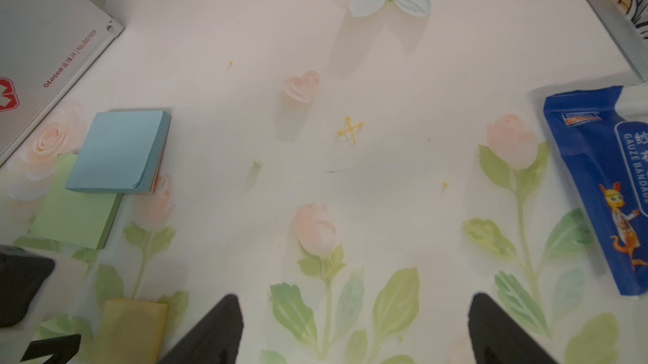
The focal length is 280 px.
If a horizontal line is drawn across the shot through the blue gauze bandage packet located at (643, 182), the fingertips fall below it.
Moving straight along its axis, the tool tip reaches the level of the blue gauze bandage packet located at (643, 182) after 4.4 inches.
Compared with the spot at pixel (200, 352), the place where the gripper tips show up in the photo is higher.
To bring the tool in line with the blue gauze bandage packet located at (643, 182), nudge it right.
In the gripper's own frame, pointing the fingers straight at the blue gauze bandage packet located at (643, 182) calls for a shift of 8.2 inches right and 1.1 inches down.
